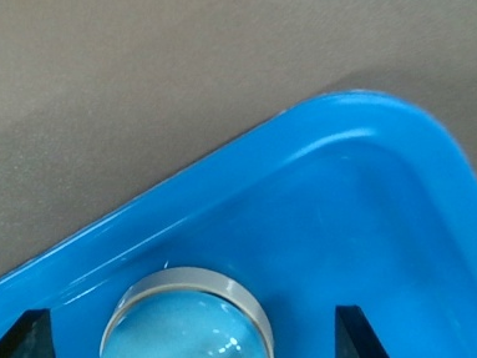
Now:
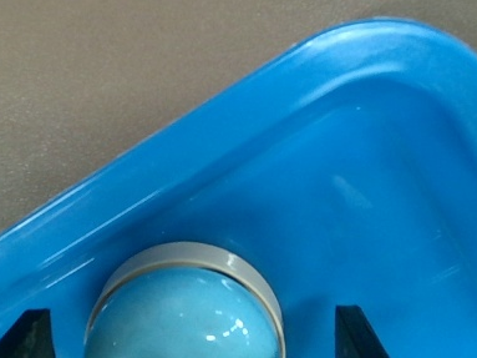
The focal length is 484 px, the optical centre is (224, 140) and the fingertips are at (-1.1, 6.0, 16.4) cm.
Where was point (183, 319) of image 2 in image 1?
[185, 336]
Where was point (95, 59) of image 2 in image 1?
[116, 107]
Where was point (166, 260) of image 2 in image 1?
[173, 283]
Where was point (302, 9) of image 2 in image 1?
[296, 69]
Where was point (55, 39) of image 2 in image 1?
[81, 89]
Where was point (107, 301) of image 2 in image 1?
[121, 316]
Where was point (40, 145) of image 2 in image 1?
[66, 179]
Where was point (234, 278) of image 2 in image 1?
[231, 302]
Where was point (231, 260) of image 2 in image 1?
[229, 285]
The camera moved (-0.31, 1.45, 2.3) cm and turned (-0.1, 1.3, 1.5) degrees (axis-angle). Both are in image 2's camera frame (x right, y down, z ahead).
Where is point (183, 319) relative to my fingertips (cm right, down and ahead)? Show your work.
Match in image 1: (185, 336)
Lens distortion: small
Without the rotation = (185, 336) rotated by (0.1, -1.3, -1.5) degrees = (179, 337)
Shift in y = 337 - 319 = 18 px
Pixels from centre = 337 - 140 = 197 px
Depth = (focal length * move down - pixels from centre * move ahead) / shift = (484 * 1.45 - 197 * 2.3) / 18 = (701.8 - 453.1) / 18 = 248.7 / 18 = 13.8 cm
Right of the camera = (x - centre x) * depth / focal length = (183 - 224) * 13.8 / 484 = -1.2 cm
Down from the camera = (y - centre y) * depth / focal length = (319 - 140) * 13.8 / 484 = 5.1 cm
Offset = (right, down, depth) - fingertips = (-1.2, 5.1, 13.8) - (-1.1, 6.0, 16.4) = (-0.1, -0.9, -2.6) cm
Between the fingers? maybe
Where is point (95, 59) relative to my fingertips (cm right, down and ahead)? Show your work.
Match in image 1: (116, 107)
Lens distortion: small
Without the rotation = (116, 107) rotated by (0.1, -1.3, -1.5) degrees = (104, 109)
Shift in y = 109 - 59 = 50 px
Pixels from centre = 109 - 140 = -31 px
Depth = (focal length * move down - pixels from centre * move ahead) / shift = (484 * 1.45 - (-31) * 2.3) / 50 = (701.8 - (-71.3)) / 50 = 773.1 / 50 = 15.5 cm
Right of the camera = (x - centre x) * depth / focal length = (95 - 224) * 15.5 / 484 = -4.1 cm
Down from the camera = (y - centre y) * depth / focal length = (59 - 140) * 15.5 / 484 = -2.6 cm
Offset = (right, down, depth) - fingertips = (-4.1, -2.6, 15.5) - (-1.1, 6.0, 16.4) = (-3.0, -8.6, -0.9) cm
Between the fingers? no
